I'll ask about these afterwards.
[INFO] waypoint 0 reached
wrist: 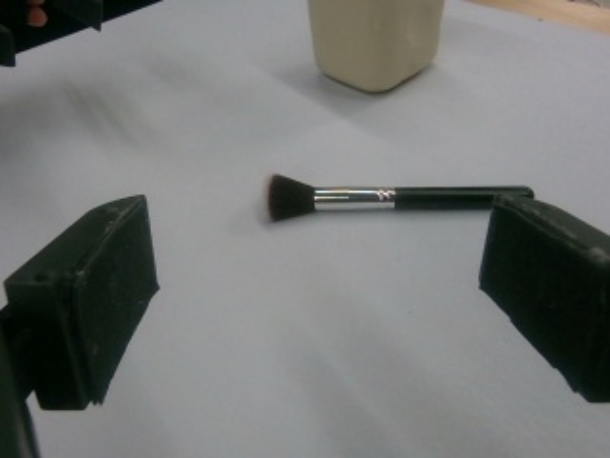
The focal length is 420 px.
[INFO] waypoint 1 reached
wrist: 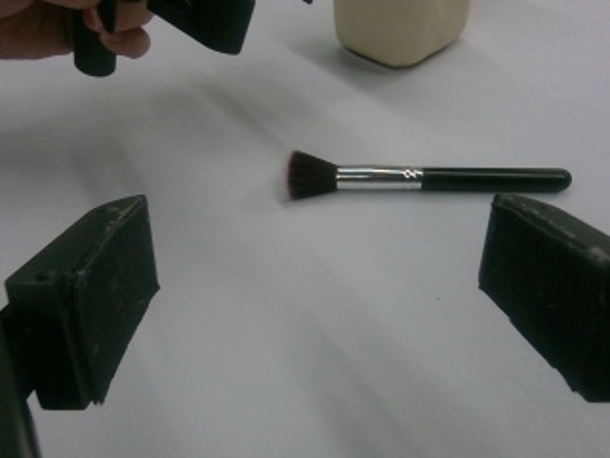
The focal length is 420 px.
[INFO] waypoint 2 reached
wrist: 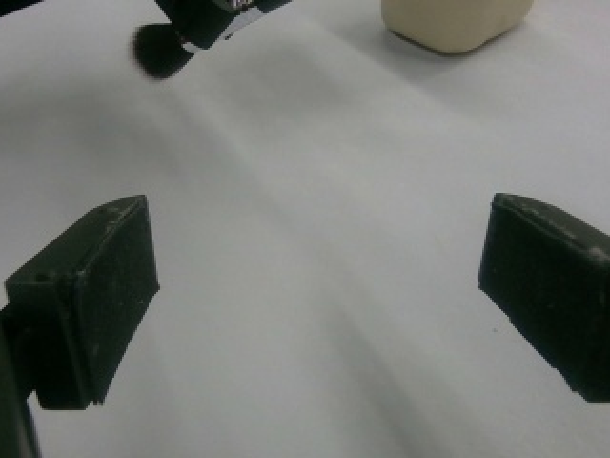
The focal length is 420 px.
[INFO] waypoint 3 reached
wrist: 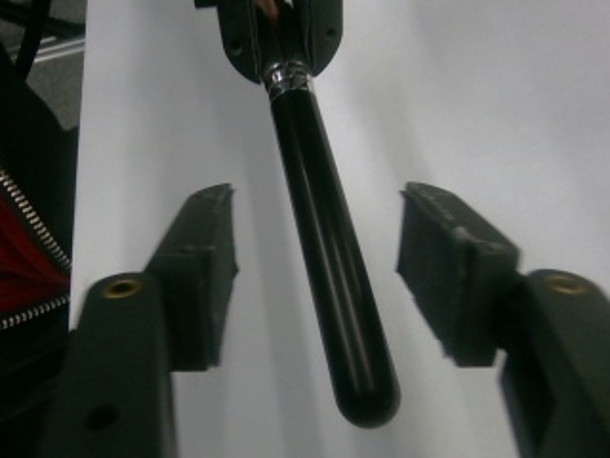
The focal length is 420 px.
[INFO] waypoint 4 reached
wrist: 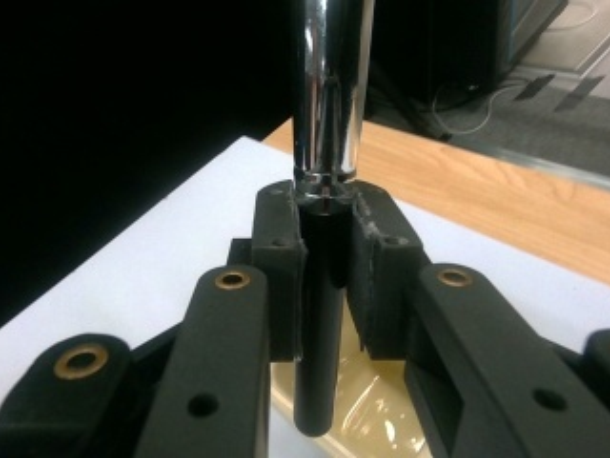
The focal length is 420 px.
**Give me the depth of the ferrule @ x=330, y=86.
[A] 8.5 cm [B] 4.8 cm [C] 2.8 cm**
A

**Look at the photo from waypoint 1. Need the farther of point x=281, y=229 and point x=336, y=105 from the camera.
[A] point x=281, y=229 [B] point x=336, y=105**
B

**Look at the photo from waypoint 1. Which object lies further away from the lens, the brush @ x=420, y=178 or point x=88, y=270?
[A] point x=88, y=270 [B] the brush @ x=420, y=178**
B

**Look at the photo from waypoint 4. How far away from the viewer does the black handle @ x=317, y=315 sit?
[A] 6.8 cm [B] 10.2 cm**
B

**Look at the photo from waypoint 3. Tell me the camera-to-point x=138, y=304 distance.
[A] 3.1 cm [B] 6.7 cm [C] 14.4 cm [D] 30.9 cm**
B

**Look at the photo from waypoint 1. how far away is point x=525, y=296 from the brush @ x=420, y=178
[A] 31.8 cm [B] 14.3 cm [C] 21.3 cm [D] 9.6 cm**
B

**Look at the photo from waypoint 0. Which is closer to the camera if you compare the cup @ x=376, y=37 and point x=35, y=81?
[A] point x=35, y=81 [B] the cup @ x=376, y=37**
B

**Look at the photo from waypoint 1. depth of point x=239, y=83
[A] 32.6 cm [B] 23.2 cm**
A

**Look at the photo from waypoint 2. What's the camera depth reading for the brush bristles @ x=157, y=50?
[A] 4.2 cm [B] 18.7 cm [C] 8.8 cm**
B

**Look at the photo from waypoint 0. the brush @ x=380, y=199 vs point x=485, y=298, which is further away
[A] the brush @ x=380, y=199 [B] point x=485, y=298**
A

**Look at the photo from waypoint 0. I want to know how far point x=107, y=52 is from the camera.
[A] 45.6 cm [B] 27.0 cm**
A

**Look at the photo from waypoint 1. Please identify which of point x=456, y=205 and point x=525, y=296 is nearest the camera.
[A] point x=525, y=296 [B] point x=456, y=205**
A

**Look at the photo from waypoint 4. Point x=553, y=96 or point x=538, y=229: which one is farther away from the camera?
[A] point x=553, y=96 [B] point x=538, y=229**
A

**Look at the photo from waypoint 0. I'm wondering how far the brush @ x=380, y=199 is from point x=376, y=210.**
0.8 cm

